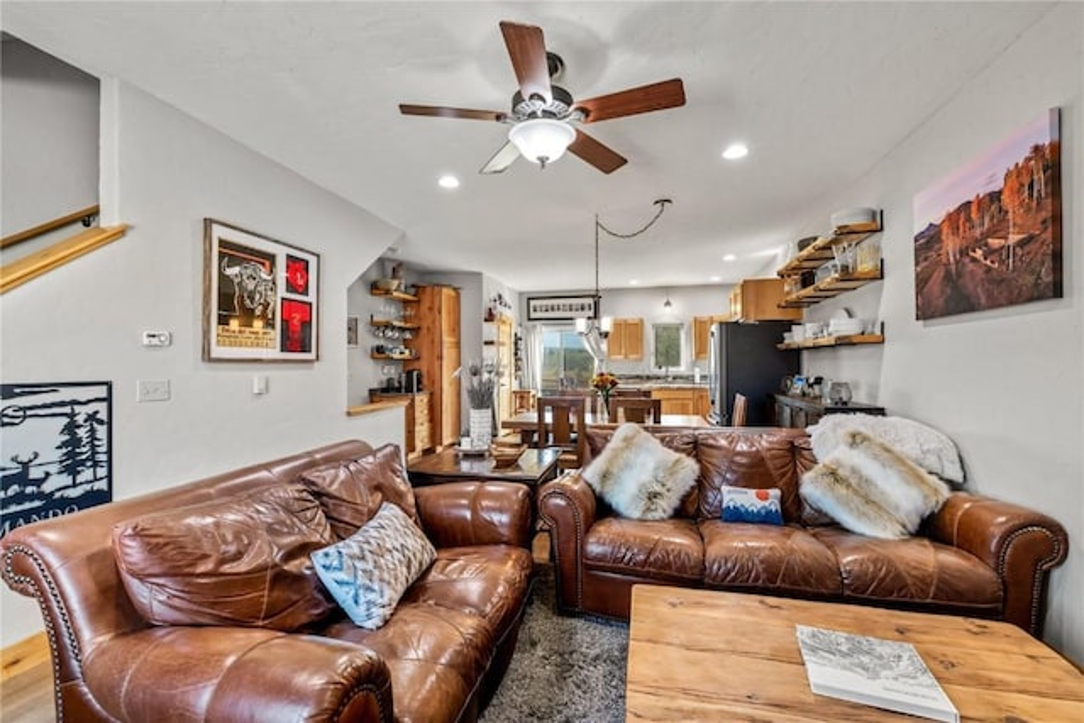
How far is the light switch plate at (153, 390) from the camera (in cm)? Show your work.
Edges: (137, 391), (170, 390)
Physical span ≈ 17.3 cm
Apparent span = √((170 - 137)² + (391 - 390)²) = 33 px
Focal length ≈ 480 px
Depth = focal length × physical span / apparent span = 480 × 17.3 / 33 = 251.6 cm
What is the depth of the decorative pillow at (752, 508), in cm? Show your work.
Edges: (720, 505), (782, 508)
Physical span ≈ 32.8 cm
Apparent span = √((782 - 720)² + (508 - 505)²) = 62 px
Depth = focal length × physical span / apparent span = 480 × 32.8 / 62 = 253.9 cm
